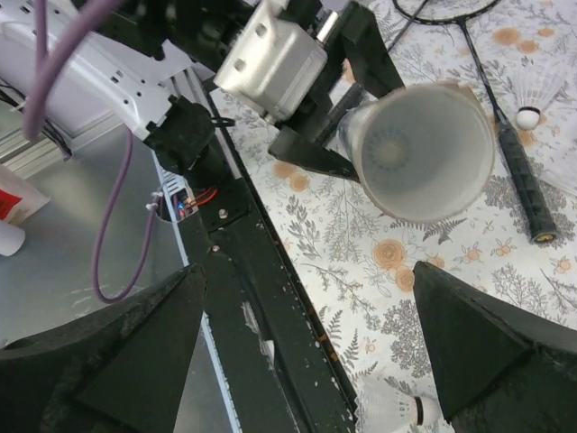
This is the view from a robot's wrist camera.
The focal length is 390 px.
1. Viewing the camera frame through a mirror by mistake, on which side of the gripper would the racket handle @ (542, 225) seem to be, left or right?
left
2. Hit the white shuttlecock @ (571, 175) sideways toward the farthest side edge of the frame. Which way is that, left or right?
left
